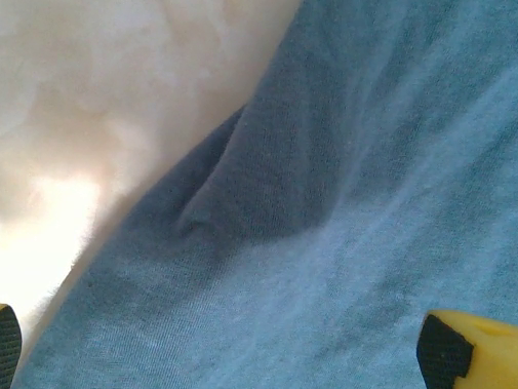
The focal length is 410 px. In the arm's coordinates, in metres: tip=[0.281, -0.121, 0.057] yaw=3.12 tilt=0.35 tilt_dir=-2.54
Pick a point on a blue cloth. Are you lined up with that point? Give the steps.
Blue cloth: at (372, 194)
Going straight down, the gripper lands at: (187, 265)
Error right in the image: about 0.063 m
Error up in the image: about 0.018 m
Image right, in the arm's axes = (cos(yaw), sin(yaw)) = (cos(3.12), sin(3.12)) = (-1.000, 0.022)
Image up, in the arm's axes = (-sin(yaw), cos(yaw)) = (-0.022, -1.000)
Move = error right * image right + error up * image up = 0.063 * (-1.000, 0.022) + 0.018 * (-0.022, -1.000) = (-0.063, -0.017) m
Target = tip + move = (0.281, -0.121) + (-0.063, -0.017) = (0.218, -0.138) m
Distance to move = sqrt((-0.063)^2 + (-0.017)^2) = 0.065 m
Lined up (within 0.02 m)? 0.065 >= 0.02, so no
